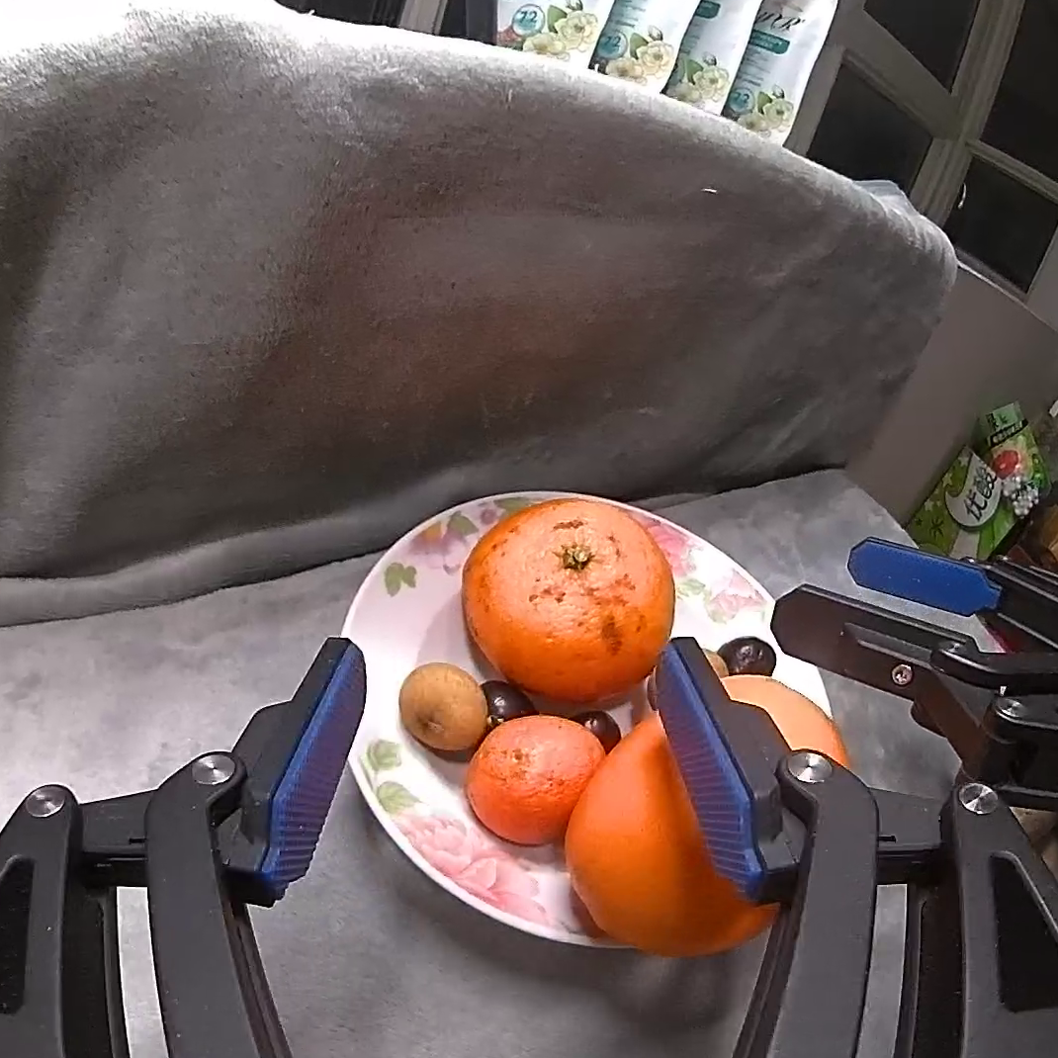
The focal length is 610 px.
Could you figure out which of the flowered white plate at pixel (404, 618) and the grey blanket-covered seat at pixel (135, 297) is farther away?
the flowered white plate
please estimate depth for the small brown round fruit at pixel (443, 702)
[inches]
6.5 in
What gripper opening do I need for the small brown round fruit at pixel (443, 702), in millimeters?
25 mm
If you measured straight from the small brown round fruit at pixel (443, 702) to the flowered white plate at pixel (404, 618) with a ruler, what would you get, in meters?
0.043 m
